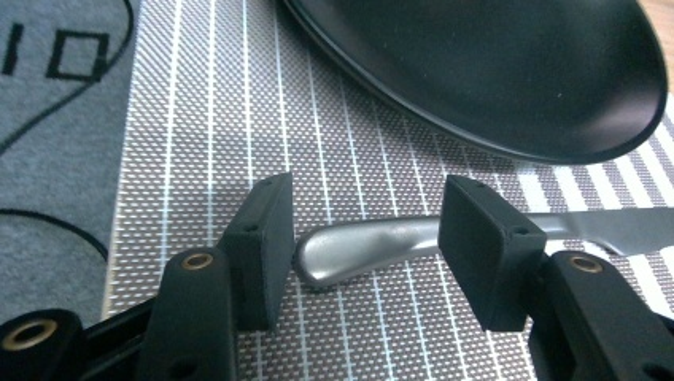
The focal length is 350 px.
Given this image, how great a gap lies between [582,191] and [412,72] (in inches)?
3.86

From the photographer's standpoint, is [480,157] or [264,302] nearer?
[264,302]

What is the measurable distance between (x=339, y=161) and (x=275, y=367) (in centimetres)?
7.2

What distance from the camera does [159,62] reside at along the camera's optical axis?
0.414 ft

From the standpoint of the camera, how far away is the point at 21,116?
71.3cm

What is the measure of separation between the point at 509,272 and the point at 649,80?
169mm

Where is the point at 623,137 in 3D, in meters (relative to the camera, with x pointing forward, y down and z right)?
(0.143, -0.022, 0.120)

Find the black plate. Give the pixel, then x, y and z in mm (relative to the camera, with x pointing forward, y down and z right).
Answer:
(511,72), at (170, -59, 86)

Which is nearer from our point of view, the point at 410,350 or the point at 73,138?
the point at 410,350

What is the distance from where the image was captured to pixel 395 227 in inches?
4.73

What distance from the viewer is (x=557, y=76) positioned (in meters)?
0.178

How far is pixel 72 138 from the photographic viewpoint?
2.364ft

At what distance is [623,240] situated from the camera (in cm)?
15.3

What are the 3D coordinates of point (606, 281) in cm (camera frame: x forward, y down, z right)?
(6.1, 1.6, 4.8)

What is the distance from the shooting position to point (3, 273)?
1.966 feet

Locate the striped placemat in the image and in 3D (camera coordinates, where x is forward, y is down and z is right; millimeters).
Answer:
(197,119), at (121, -25, -49)

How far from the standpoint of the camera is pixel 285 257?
8.5 cm

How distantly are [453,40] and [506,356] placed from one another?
141mm

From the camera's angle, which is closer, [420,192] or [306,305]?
[306,305]
